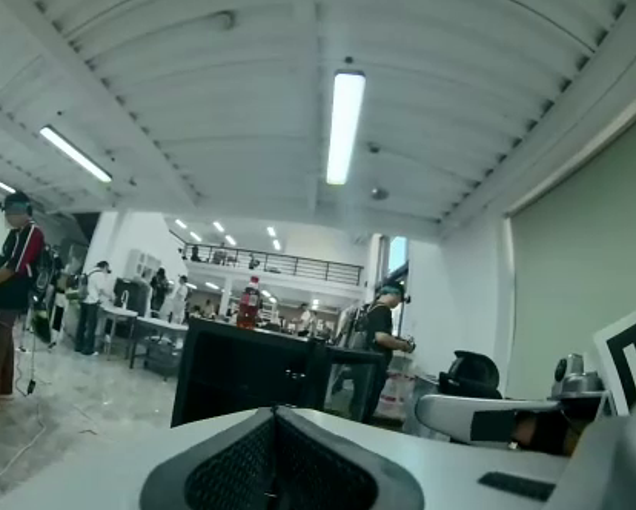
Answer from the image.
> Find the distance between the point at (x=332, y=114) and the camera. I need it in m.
Somewhere near 1.603 m.
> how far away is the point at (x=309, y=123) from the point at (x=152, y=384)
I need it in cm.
I'd say 330.7 cm.
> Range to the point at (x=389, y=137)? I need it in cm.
Estimated at 212.9 cm.
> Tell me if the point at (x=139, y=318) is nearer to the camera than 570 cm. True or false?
True
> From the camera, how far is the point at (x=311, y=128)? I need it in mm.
That's 2103 mm.
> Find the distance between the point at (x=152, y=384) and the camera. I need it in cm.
201.3 cm.
